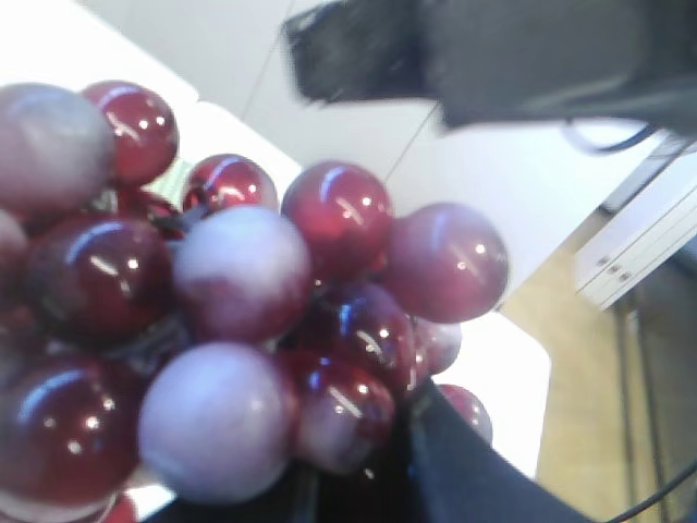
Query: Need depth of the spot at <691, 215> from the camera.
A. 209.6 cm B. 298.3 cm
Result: A
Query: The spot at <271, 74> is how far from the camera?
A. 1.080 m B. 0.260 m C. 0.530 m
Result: A
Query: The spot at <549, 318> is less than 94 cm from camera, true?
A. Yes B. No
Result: B
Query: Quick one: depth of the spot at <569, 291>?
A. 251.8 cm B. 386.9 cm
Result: A
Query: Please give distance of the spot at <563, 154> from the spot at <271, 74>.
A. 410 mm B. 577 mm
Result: B
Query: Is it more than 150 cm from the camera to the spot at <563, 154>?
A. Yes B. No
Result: B
